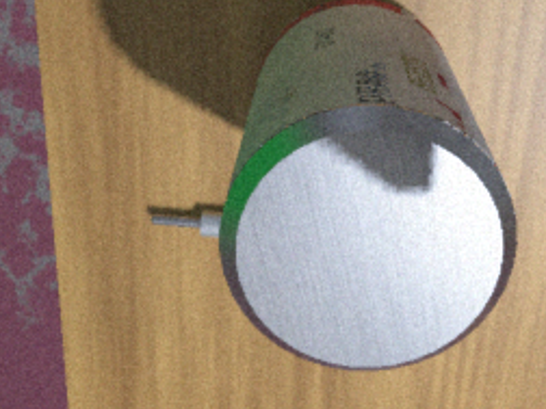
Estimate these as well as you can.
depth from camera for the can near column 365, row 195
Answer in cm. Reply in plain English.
The distance between the lens and the can near column 365, row 195 is 18.0 centimeters.
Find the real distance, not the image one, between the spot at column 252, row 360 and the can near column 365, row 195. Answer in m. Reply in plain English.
The Euclidean distance from the spot at column 252, row 360 to the can near column 365, row 195 measures 0.179 meters.
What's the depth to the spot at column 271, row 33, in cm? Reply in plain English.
The depth of the spot at column 271, row 33 is 29.0 centimeters.
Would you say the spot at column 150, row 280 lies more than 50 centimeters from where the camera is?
No.
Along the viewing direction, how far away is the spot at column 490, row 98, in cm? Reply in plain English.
Along the camera's viewing axis, the spot at column 490, row 98 is 29.4 centimeters out.
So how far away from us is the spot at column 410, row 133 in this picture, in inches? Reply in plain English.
In camera coordinates, the spot at column 410, row 133 has a depth of 6.8 inches.
